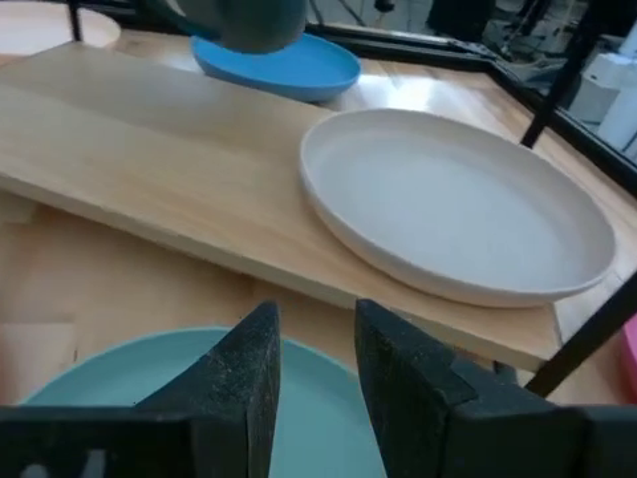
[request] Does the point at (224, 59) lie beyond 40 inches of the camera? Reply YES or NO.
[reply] NO.
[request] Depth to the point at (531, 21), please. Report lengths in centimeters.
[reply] 367.4 centimeters.
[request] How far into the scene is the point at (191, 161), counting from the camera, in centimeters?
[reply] 27.1 centimeters.
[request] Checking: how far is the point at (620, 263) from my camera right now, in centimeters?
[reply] 36.2 centimeters.
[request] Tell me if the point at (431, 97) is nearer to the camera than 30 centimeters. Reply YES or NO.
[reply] NO.
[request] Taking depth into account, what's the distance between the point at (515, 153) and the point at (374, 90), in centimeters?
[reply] 26.3 centimeters.
